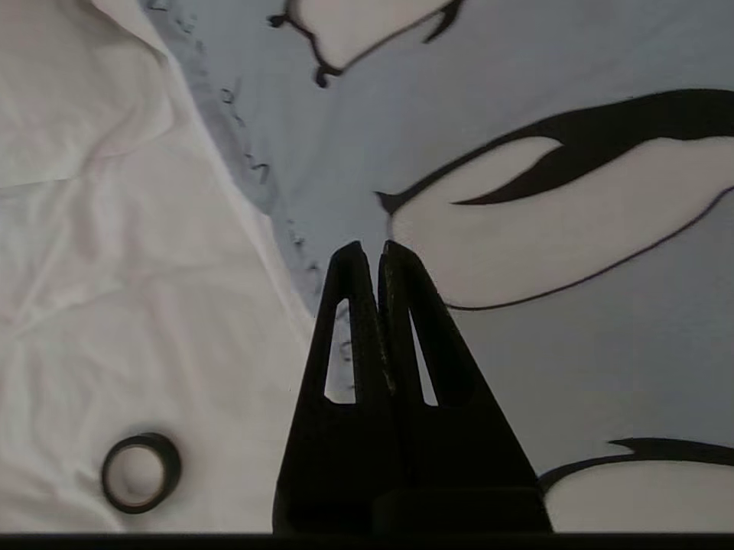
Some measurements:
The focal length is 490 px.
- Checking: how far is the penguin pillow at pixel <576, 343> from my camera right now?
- 16.2 cm.
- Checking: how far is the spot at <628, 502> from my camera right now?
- 15.4 cm.
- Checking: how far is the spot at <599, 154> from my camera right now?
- 16.7 cm.
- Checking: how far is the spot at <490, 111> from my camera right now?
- 18.2 cm.
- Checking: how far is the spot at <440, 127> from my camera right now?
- 18.8 cm.
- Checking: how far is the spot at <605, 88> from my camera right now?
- 16.9 cm.
